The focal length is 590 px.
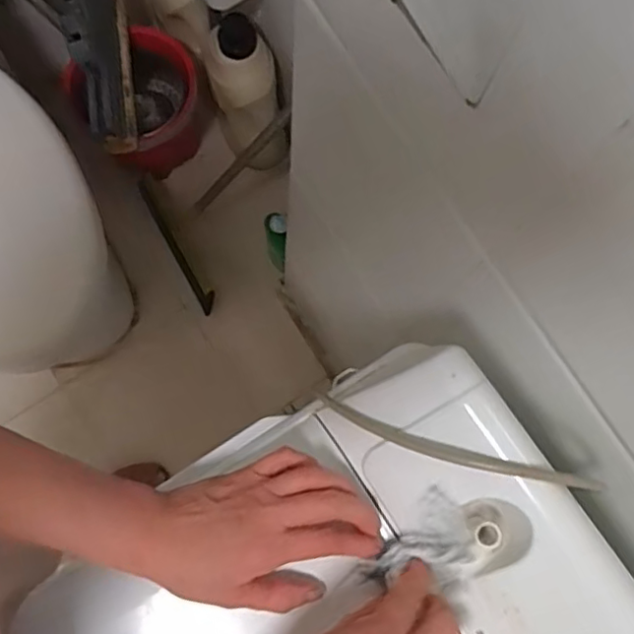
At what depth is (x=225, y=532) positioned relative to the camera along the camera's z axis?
1.181ft

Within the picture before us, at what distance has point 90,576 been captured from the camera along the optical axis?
42.2 cm

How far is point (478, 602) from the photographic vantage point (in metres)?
0.368

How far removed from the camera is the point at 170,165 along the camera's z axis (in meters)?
1.312

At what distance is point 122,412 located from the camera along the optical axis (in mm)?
1219

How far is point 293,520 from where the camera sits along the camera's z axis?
0.363m

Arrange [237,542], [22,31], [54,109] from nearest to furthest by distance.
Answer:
1. [237,542]
2. [22,31]
3. [54,109]

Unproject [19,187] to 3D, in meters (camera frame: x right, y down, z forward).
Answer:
(-0.542, -0.236, 1.080)

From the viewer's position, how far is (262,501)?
370 millimetres

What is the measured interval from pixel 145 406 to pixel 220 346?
0.643 feet

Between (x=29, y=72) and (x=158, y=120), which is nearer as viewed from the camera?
(x=29, y=72)

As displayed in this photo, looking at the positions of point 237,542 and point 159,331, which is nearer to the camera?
point 237,542

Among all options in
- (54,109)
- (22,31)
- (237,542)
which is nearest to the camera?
(237,542)

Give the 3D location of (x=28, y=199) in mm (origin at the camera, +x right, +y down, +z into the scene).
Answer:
(-534, -218, 1098)

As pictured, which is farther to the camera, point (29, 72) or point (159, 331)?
point (159, 331)

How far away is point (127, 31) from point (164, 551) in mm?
1100

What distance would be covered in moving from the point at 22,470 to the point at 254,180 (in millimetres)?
1096

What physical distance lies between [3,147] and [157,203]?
28.4 centimetres

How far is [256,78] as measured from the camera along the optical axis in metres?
1.059

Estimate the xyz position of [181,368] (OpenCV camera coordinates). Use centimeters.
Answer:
(-28.4, 10.8, 124.5)

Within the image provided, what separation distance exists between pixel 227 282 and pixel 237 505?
35.42 inches

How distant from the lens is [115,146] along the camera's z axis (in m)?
1.077

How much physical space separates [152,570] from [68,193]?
3.007 feet
